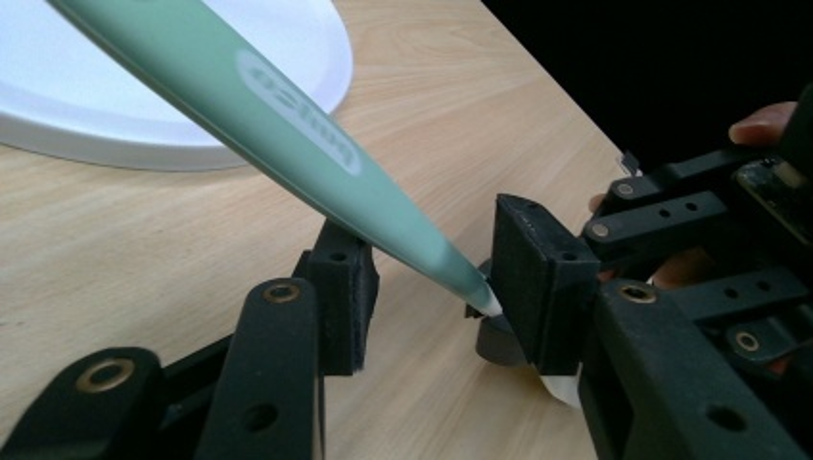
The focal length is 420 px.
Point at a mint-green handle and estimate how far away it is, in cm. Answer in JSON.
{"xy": [167, 39], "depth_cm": 4.5}
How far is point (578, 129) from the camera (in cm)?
41.9
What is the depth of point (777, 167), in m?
0.132
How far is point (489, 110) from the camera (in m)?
0.321
